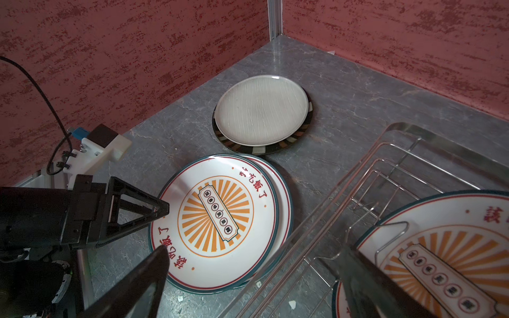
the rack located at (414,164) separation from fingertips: 353 mm
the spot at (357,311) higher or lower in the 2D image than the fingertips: lower
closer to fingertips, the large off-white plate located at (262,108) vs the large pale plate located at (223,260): the large pale plate
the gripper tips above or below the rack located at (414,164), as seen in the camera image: below
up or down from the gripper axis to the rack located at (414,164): down
